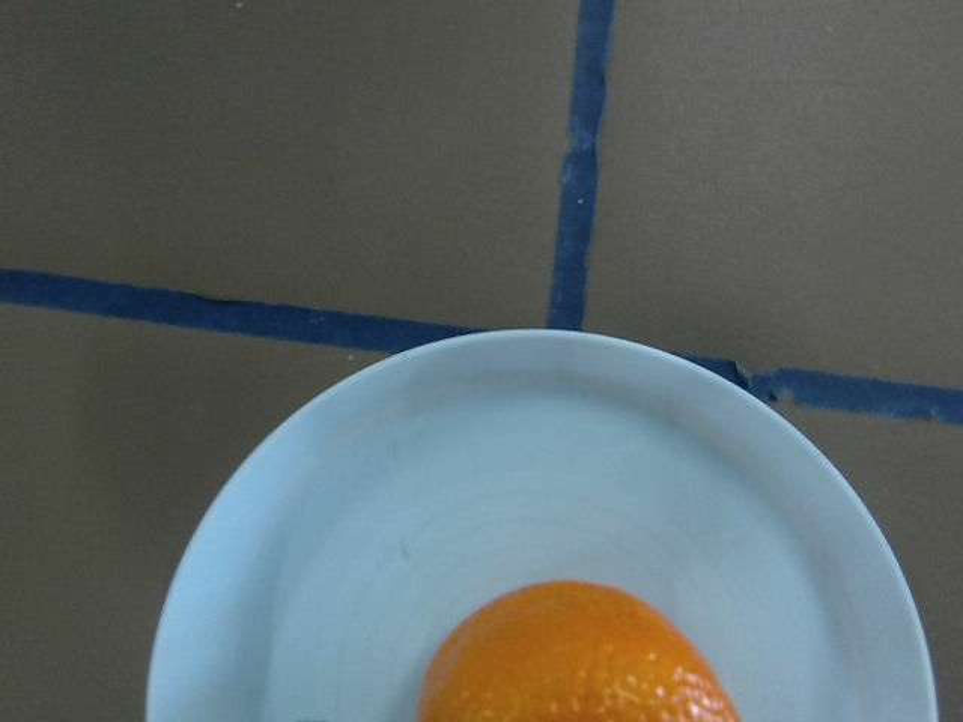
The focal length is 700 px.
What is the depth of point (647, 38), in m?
0.195
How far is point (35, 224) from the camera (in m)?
0.197
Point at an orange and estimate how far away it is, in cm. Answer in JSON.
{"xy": [557, 650], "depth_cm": 14.8}
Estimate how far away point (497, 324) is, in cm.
19.1
